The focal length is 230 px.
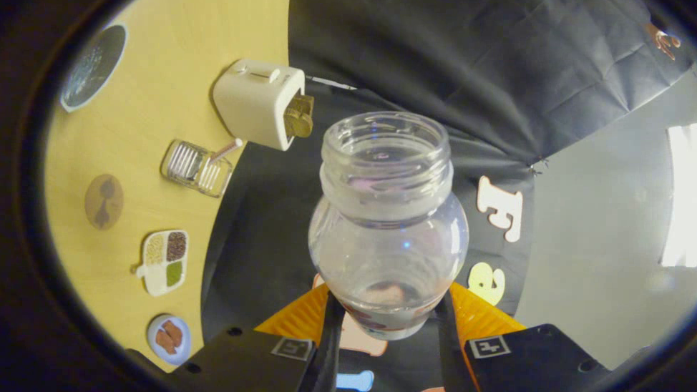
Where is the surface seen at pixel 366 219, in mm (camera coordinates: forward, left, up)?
(70, -5, -8)

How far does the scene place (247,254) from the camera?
0.693m

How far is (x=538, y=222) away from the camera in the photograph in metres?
0.983

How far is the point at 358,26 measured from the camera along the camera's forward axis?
57.4 centimetres

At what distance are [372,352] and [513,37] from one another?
1241 millimetres

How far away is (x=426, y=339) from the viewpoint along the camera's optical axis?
0.668 metres

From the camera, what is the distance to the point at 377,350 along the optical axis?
2.063ft

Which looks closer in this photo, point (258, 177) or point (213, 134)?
point (213, 134)

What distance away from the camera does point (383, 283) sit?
0.258 ft

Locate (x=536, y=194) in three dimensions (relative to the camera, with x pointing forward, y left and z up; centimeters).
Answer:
(105.0, -108.3, 0.3)

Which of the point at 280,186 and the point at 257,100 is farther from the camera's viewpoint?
the point at 280,186

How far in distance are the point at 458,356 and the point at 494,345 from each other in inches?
0.57

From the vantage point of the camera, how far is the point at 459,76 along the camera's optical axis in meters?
0.670

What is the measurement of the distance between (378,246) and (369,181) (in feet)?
0.090

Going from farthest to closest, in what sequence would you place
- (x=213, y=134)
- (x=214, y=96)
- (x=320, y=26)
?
(x=320, y=26) → (x=213, y=134) → (x=214, y=96)

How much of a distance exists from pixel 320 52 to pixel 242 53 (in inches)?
17.69

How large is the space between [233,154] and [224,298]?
1.681ft

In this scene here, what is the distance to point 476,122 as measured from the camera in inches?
35.48

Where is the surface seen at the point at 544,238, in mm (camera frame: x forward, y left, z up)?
(928, -1040, -284)

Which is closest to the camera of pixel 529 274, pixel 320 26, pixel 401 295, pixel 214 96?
pixel 401 295

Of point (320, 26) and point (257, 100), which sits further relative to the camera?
point (320, 26)

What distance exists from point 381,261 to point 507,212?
116.3cm

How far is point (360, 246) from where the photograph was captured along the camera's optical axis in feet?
0.253
